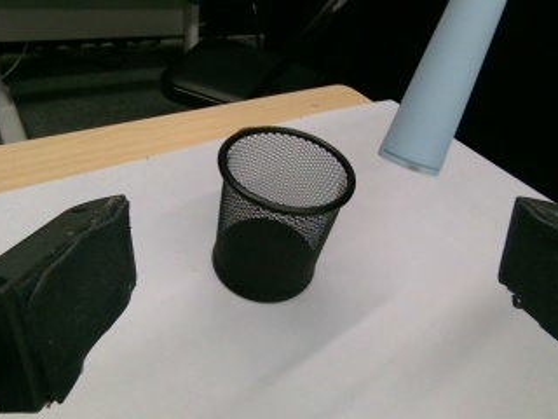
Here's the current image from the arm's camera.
Prompt: Is the spot at pixel (271, 269) farther from the camera than the cup @ (281, 213)? Yes or no?
Response: Yes

Prompt: Compare the depth of the spot at pixel (546, 344) and the dark chair @ (220, 74). Which is farther?
Response: The dark chair @ (220, 74)

Prompt: Give the 3D distance separating the spot at pixel (476, 327) and the cup @ (281, 213).
Response: 201 mm

